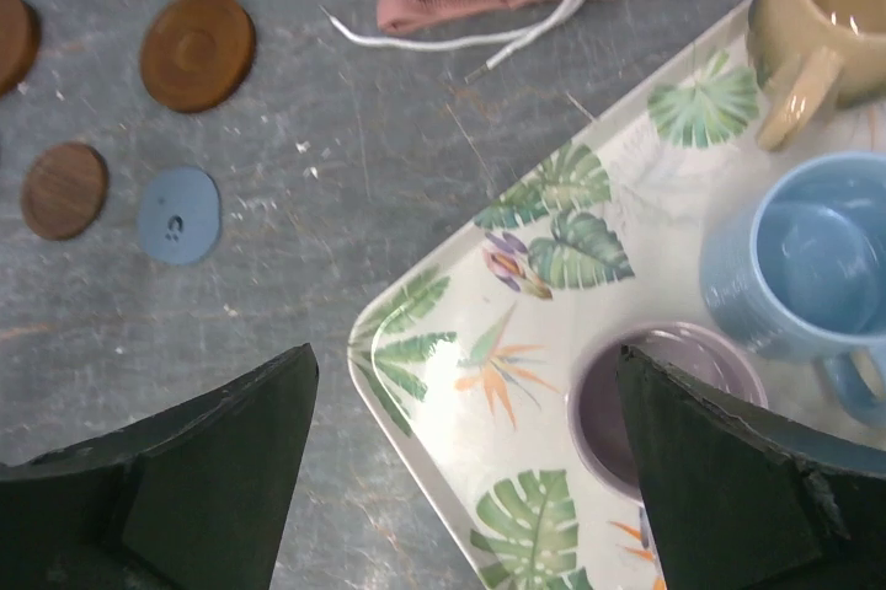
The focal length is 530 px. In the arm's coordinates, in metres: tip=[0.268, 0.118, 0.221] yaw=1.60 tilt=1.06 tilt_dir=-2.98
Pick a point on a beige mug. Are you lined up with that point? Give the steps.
Beige mug: at (839, 52)
Spot straight below the gripper: (538, 372)
Gap right in the image ~ 0.161 m
Gap up in the image ~ 0.155 m
Image right, in the arm's axes = (cos(yaw), sin(yaw)) = (cos(1.60), sin(1.60)) = (-0.029, 1.000)
Image up, in the arm's axes = (-sin(yaw), cos(yaw)) = (-1.000, -0.029)
Move = gap right * image right + gap up * image up = 0.161 * (-0.029, 1.000) + 0.155 * (-1.000, -0.029) = (-0.160, 0.157) m
Target = tip + move = (0.268, 0.118) + (-0.160, 0.157) = (0.108, 0.275) m
Length of the move = sqrt((-0.160)**2 + 0.157**2) = 0.224 m
Lined up (within 0.02 m)? 0.224 >= 0.02, so no
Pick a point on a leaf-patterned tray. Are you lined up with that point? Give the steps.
Leaf-patterned tray: at (569, 263)
Spot straight below the gripper: (538, 372)
Gap right in the image ~ 0.022 m
Gap up in the image ~ 0.072 m
Image right, in the arm's axes = (cos(yaw), sin(yaw)) = (cos(1.60), sin(1.60)) = (-0.029, 1.000)
Image up, in the arm's axes = (-sin(yaw), cos(yaw)) = (-1.000, -0.029)
Move = gap right * image right + gap up * image up = 0.022 * (-0.029, 1.000) + 0.072 * (-1.000, -0.029) = (-0.073, 0.020) m
Target = tip + move = (0.268, 0.118) + (-0.073, 0.020) = (0.195, 0.138) m
Length of the move = sqrt((-0.073)**2 + 0.020**2) = 0.076 m
Lined up (within 0.02 m)? 0.076 >= 0.02, so no
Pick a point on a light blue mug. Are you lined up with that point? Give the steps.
Light blue mug: at (836, 264)
Spot straight below the gripper: (538, 372)
Gap right in the image ~ 0.180 m
Gap up in the image ~ 0.063 m
Image right, in the arm's axes = (cos(yaw), sin(yaw)) = (cos(1.60), sin(1.60)) = (-0.029, 1.000)
Image up, in the arm's axes = (-sin(yaw), cos(yaw)) = (-1.000, -0.029)
Move = gap right * image right + gap up * image up = 0.180 * (-0.029, 1.000) + 0.063 * (-1.000, -0.029) = (-0.068, 0.178) m
Target = tip + move = (0.268, 0.118) + (-0.068, 0.178) = (0.200, 0.296) m
Length of the move = sqrt((-0.068)**2 + 0.178**2) = 0.191 m
Lined up (within 0.02 m)? 0.191 >= 0.02, so no
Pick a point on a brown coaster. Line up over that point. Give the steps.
Brown coaster: at (198, 43)
Spot straight below the gripper: (538, 372)
Gap right in the image ~ -0.285 m
Gap up in the image ~ 0.280 m
Image right, in the arm's axes = (cos(yaw), sin(yaw)) = (cos(1.60), sin(1.60)) = (-0.029, 1.000)
Image up, in the arm's axes = (-sin(yaw), cos(yaw)) = (-1.000, -0.029)
Move = gap right * image right + gap up * image up = -0.285 * (-0.029, 1.000) + 0.280 * (-1.000, -0.029) = (-0.272, -0.293) m
Target = tip + move = (0.268, 0.118) + (-0.272, -0.293) = (-0.004, -0.175) m
Length of the move = sqrt((-0.272)**2 + (-0.293)**2) = 0.400 m
Lined up before moving (within 0.02 m)? 0.400 >= 0.02, so no
